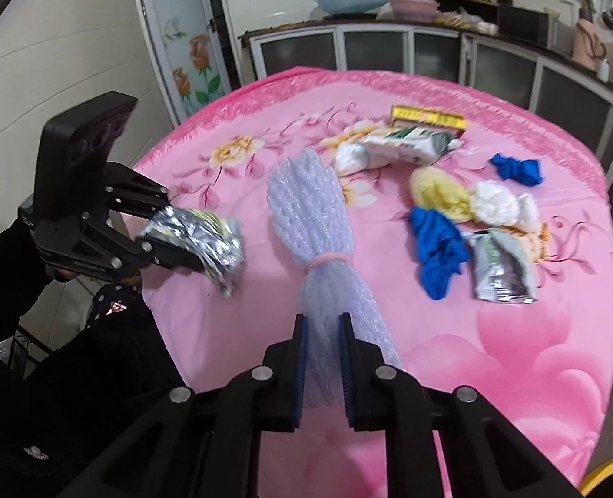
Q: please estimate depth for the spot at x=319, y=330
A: roughly 4.8 in
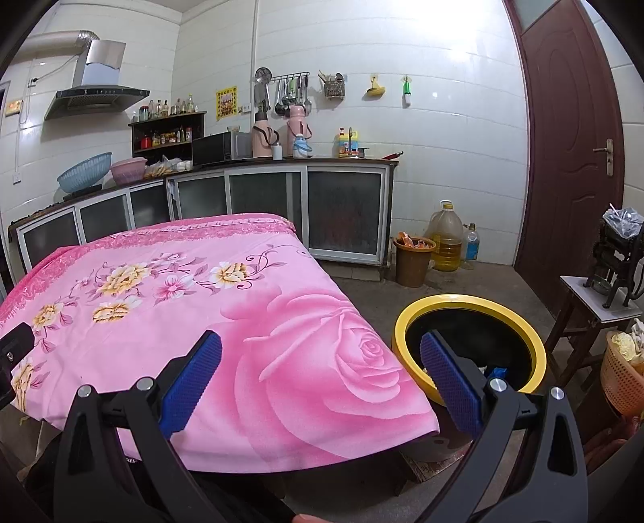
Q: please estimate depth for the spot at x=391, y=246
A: roughly 61.7 in
